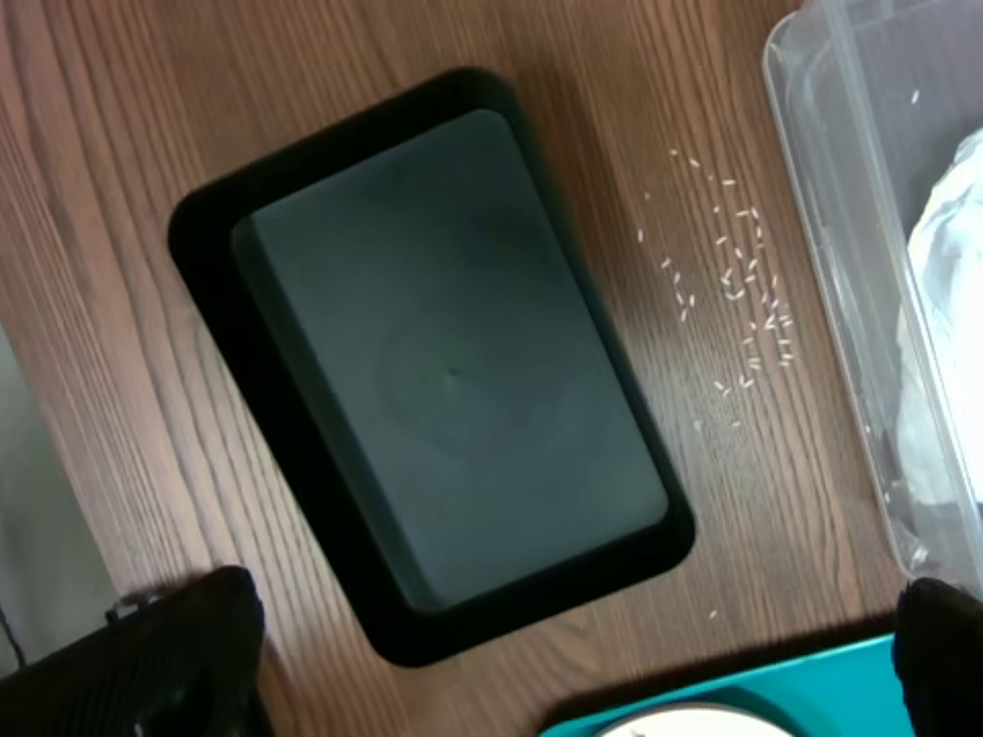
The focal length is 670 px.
What would the black tray at pixel column 377, row 256 measure tip to tip in millimetres? Leave out the unit.
285

At what distance from the camera does the black tray at pixel column 377, row 256 appear in millimetres? Leave out the unit.
364

The black tray at pixel column 377, row 256 — how wide is it in reality in millimetres? Leave out the unit.
191

